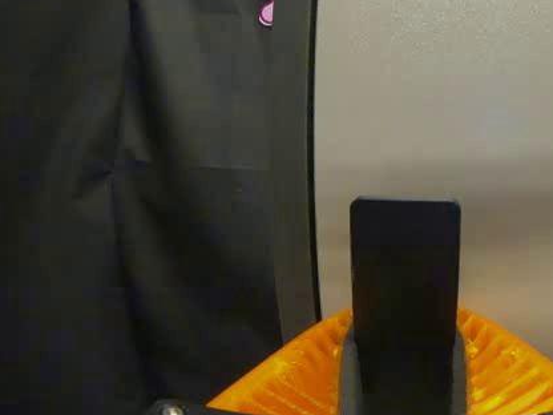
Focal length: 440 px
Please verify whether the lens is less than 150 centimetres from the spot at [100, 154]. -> Yep
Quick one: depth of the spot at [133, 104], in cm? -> 91.8 centimetres
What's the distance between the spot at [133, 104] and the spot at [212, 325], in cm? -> 55.0 centimetres
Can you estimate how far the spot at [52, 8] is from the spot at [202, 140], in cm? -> 49.4 centimetres
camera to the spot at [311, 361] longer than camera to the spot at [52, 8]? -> Nope
